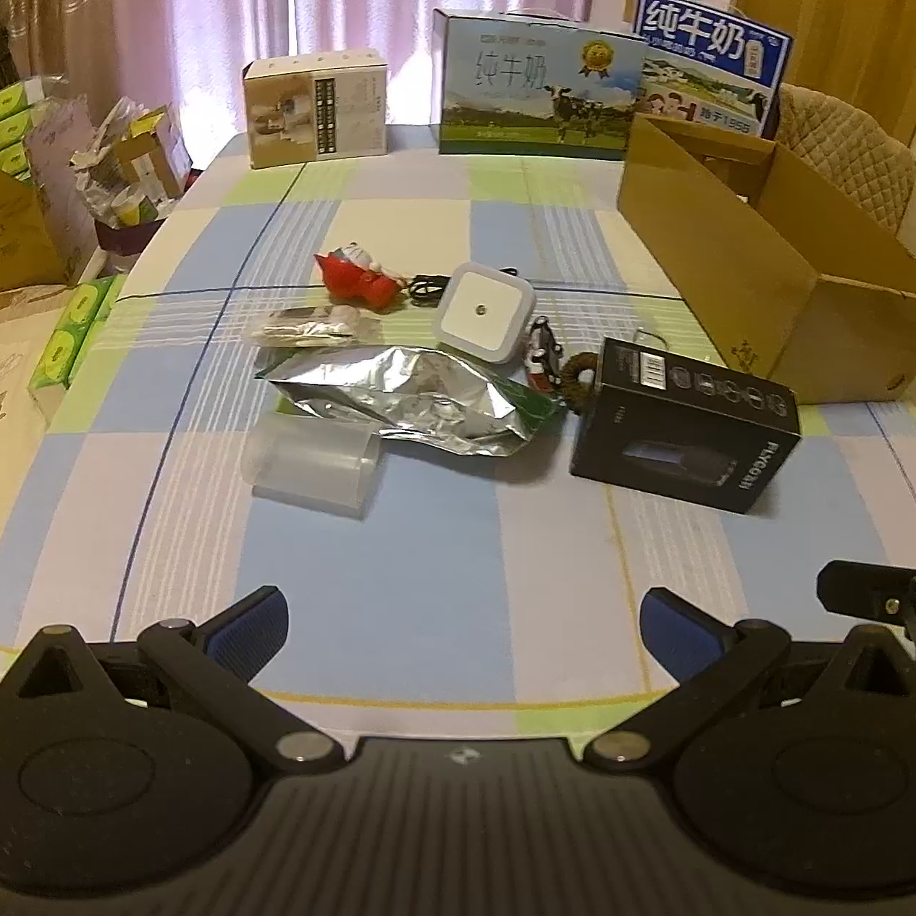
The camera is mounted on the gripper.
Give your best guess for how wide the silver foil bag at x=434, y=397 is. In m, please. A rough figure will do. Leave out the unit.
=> 0.06
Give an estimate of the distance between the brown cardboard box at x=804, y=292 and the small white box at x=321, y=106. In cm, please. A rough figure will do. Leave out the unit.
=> 57
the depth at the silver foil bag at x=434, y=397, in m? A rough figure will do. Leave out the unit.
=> 0.32
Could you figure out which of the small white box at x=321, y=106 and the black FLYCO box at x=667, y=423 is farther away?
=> small white box
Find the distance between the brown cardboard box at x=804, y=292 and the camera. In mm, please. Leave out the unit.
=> 304
